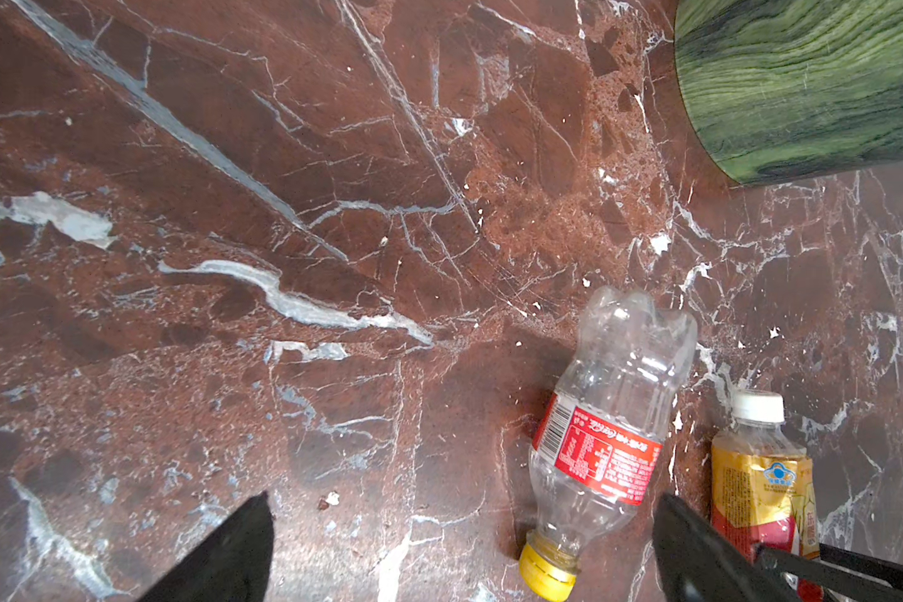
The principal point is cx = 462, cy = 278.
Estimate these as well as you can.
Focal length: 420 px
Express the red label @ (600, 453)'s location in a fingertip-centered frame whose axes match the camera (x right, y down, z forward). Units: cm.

[7.0, 2.9, 11.5]

